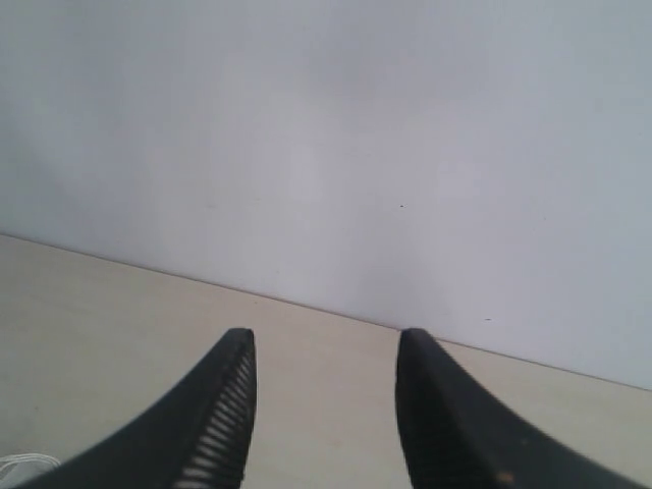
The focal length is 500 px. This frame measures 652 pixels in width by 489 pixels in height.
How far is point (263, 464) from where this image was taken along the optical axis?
468mm

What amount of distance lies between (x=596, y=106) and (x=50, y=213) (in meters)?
0.732

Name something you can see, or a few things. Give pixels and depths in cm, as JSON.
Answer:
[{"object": "pale wall", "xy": [326, 153], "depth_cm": 50.9}]

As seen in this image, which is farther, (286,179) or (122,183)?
(122,183)

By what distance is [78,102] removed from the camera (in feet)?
2.007

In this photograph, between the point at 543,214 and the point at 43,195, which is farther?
the point at 43,195

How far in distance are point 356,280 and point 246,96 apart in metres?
0.241

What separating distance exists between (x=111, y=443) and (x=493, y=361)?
54.4 centimetres

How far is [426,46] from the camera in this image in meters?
0.412

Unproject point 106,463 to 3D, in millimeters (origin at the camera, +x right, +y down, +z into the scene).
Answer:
(-28, 31, 66)

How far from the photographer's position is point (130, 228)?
70.7 cm

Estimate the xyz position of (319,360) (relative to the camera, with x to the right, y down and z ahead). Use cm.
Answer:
(-0.6, 15.3, 57.4)

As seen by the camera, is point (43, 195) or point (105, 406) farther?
point (43, 195)

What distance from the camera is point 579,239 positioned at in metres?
0.451

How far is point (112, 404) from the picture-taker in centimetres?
53.4

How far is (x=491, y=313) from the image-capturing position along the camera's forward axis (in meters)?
0.537

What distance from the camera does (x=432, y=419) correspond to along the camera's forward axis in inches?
3.51

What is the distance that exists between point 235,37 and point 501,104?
0.824ft
